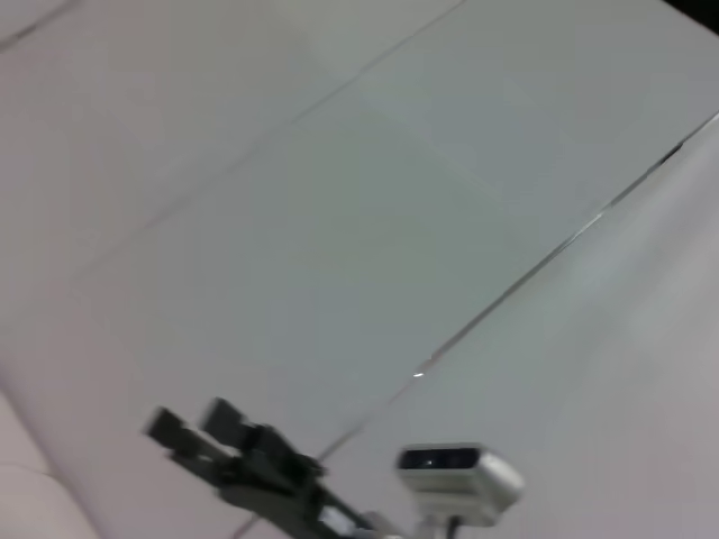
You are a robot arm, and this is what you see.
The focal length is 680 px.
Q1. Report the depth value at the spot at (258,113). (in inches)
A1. approx. 39.5in

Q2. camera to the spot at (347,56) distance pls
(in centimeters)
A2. approx. 104.0cm

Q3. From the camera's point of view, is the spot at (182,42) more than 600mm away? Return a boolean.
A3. true

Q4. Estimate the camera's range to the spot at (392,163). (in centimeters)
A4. approx. 96.1cm

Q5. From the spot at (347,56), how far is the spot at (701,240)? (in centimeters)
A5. approx. 55.9cm

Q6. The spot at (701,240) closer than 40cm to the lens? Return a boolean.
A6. false

